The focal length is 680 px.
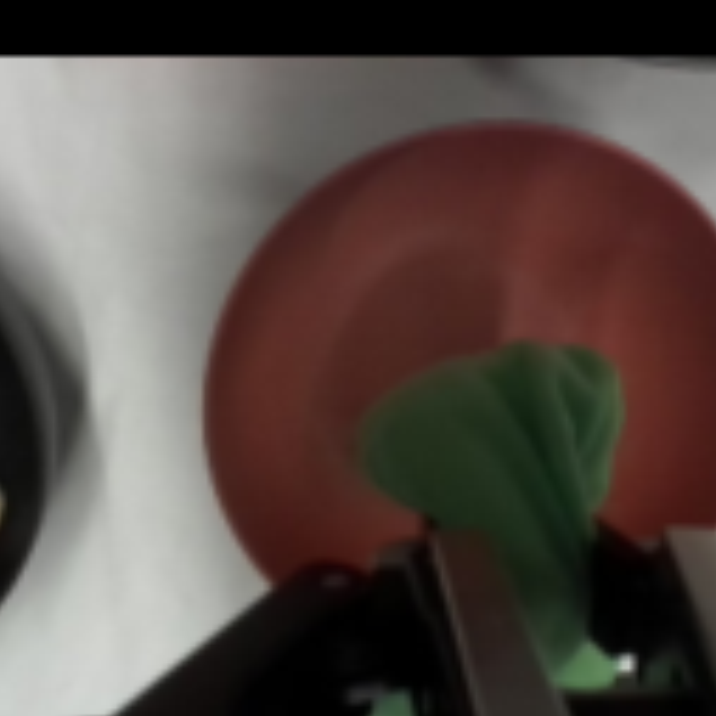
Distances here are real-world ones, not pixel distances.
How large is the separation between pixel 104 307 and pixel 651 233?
19.3cm

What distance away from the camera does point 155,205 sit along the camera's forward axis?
0.25 metres

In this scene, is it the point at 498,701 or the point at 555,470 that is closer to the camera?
the point at 498,701

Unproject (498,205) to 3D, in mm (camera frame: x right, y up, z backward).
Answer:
(48, 52, -238)

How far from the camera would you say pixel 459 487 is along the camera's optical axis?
0.14m

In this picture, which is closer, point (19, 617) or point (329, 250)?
point (329, 250)

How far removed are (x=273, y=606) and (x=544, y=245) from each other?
0.617ft

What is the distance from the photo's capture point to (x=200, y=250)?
0.26m

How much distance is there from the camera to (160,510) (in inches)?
10.79

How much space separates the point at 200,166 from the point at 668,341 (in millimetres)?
176

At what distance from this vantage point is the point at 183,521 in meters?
0.28

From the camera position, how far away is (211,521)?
0.905 ft

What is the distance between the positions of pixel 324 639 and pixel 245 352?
13.4 centimetres

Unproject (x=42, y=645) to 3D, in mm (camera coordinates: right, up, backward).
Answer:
(-135, -123, -283)

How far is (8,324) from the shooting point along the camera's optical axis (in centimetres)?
20.0

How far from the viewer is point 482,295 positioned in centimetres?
26.2

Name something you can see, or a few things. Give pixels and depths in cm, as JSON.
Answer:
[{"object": "green triangle", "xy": [504, 459], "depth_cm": 13.7}, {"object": "pink bowl", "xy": [487, 262], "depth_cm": 25.9}]

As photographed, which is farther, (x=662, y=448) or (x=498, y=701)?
(x=662, y=448)
